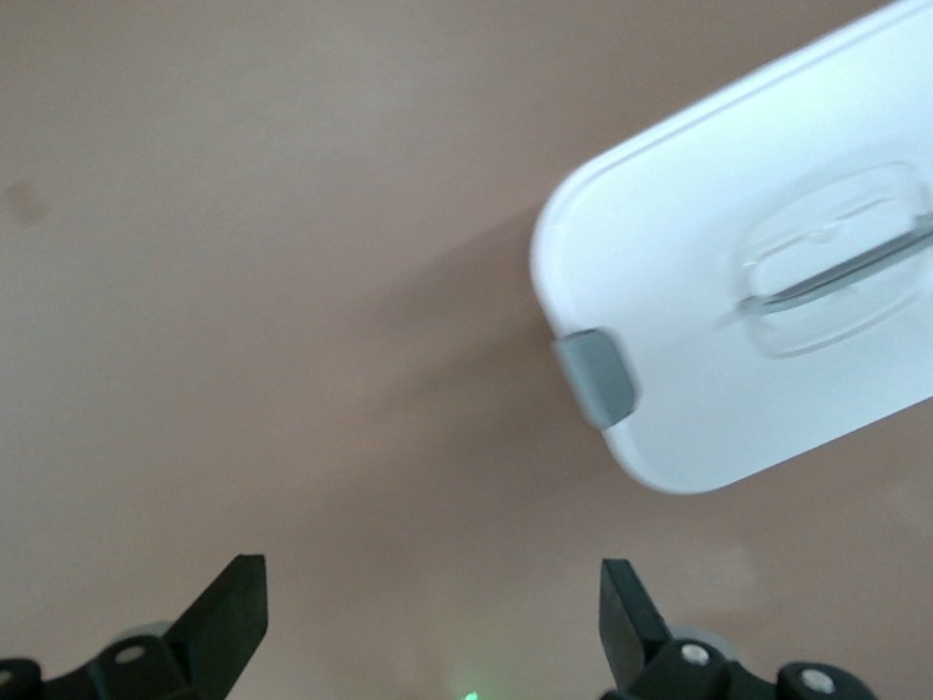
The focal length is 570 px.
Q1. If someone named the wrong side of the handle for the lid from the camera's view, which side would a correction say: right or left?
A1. Left.

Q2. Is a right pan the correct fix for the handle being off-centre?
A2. Yes.

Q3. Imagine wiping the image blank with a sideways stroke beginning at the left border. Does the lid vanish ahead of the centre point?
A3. No.

